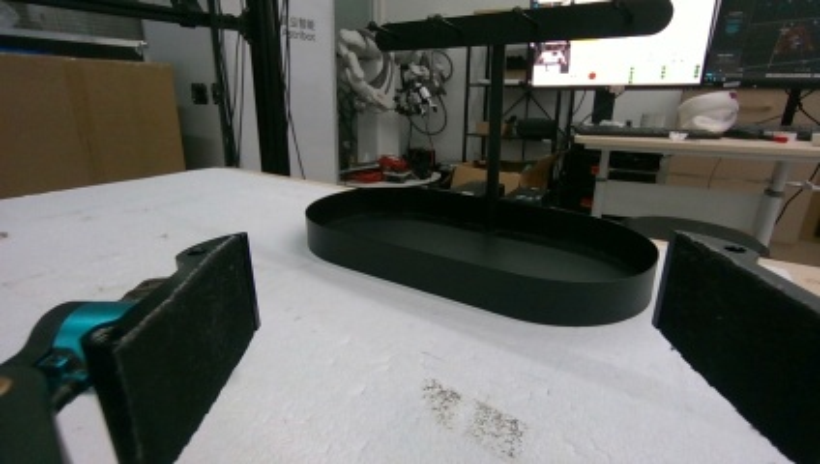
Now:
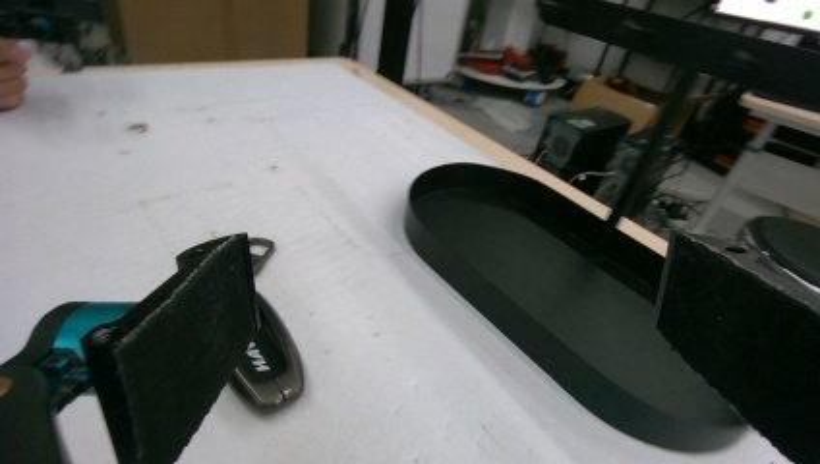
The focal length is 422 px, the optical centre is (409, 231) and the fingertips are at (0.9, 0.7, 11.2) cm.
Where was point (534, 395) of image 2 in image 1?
[466, 322]
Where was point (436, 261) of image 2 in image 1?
[345, 257]
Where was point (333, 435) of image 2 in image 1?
[269, 396]
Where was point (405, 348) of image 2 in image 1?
[330, 321]
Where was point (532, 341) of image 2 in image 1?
[450, 280]
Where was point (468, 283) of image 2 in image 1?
[379, 258]
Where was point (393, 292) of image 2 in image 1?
[309, 289]
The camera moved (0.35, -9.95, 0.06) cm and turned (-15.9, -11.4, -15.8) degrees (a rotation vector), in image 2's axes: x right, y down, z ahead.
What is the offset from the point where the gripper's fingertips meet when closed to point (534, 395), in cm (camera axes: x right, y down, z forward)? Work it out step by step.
Same point in image 1: (466, 322)
Lens distortion: small
Corrected for the turn = (466, 322) rotated by (15.9, 11.4, 15.8) degrees = (540, 230)
Disparity in y = 230 - 395 = -165 px
Pixels from centre = 230 - 231 = -1 px
Depth = (focal length × move down - pixels from centre × move ahead) / disparity = (422 × (-9.95) - (-1) × 0.06) / (-165) = (-4198.9 - (-0.06)) / (-165) = -4198.84 / (-165) = 25.4 cm
Right of the camera = (x - centre x) × depth / focal length = (534 - 409) × 25.4 / 422 = 7.5 cm
Down from the camera = (y - centre y) × depth / focal length = (395 - 231) × 25.4 / 422 = 9.9 cm
Offset = (right, down, depth) - fingertips = (7.5, 9.9, 25.4) - (0.9, 0.7, 11.2) = (6.6, 9.2, 14.2) cm
Would closing now pinch that exact spot? no
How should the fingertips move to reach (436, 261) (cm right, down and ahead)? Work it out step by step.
Same point in image 1: (345, 257)
Lens distortion: small
Corrected for the turn = (345, 257) rotated by (15.9, 11.4, 15.8) degrees = (440, 133)
Disparity in y = 133 - 261 = -128 px
Pixels from centre = 133 - 231 = -98 px
Depth = (focal length × move down - pixels from centre × move ahead) / disparity = (422 × (-9.95) - (-98) × 0.06) / (-128) = (-4198.9 - (-5.88)) / (-128) = -4193.02 / (-128) = 32.8 cm
Right of the camera = (x - centre x) × depth / focal length = (436 - 409) × 32.8 / 422 = 2.1 cm
Down from the camera = (y - centre y) × depth / focal length = (261 - 231) × 32.8 / 422 = 2.3 cm
Offset = (right, down, depth) - fingertips = (2.1, 2.3, 32.8) - (0.9, 0.7, 11.2) = (1.2, 1.6, 21.6) cm
Would closing now pinch that exact spot? no
